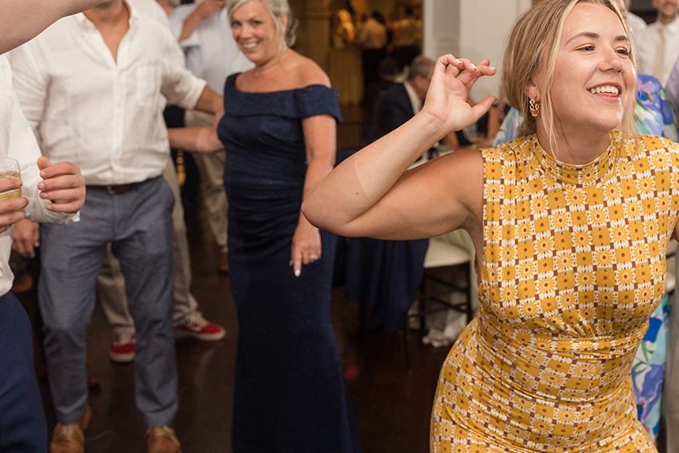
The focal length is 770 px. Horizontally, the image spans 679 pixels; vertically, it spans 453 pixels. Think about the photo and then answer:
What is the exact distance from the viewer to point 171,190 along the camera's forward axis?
2978mm

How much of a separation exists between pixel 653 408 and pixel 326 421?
1.04m

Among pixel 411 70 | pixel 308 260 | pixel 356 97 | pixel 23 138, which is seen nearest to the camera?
pixel 23 138

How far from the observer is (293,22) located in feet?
8.89

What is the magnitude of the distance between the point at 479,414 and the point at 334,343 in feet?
3.74

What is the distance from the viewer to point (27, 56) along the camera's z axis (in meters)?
2.60

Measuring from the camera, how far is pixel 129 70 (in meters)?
2.71

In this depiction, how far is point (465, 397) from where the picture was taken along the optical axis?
1442mm

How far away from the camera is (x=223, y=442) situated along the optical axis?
3.02 m

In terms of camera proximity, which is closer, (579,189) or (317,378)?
(579,189)

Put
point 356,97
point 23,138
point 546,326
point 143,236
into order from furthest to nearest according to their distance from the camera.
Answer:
point 356,97
point 143,236
point 23,138
point 546,326

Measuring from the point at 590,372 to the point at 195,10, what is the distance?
4248 millimetres

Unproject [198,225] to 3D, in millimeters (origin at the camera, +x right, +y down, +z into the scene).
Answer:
(-1091, -13, 6288)

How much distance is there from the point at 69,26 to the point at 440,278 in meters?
2.27

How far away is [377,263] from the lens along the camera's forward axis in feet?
11.8

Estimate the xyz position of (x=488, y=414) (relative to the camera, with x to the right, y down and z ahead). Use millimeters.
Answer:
(275, 345, 1405)

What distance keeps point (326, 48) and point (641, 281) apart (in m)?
10.5

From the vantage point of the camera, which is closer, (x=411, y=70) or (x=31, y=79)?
(x=31, y=79)

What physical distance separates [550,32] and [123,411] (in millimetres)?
2548

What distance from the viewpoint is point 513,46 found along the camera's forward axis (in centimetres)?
145

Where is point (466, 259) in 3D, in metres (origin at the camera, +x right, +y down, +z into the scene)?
(0.61, 0.16, 3.61)

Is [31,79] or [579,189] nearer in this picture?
[579,189]

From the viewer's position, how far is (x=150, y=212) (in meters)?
2.87
